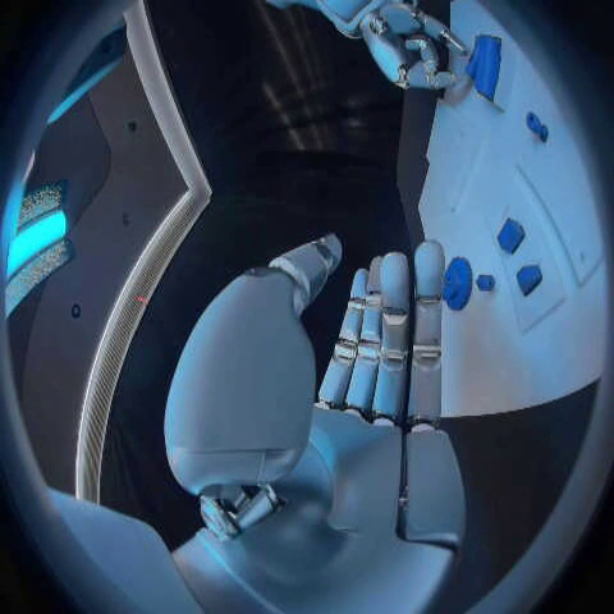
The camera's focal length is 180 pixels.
[request] Check whether the distance from the camera to the spot at pixel (454, 377) exceeds 90 mm.
(1) Yes (2) No
[reply] (1)
[request] At what distance from the camera does the spot at pixel (160, 255) appear?
(1) 1175 mm (2) 540 mm
[reply] (1)
[request] How far does the spot at pixel (450, 348) lie from the point of view of this shot?
(1) 203 mm (2) 394 mm
[reply] (1)
[request] Give the range difference of the spot at pixel (179, 270) relative to the knob at pixel (457, 283).
(1) 554 mm (2) 1835 mm (3) 3337 mm (4) 1009 mm
[reply] (4)
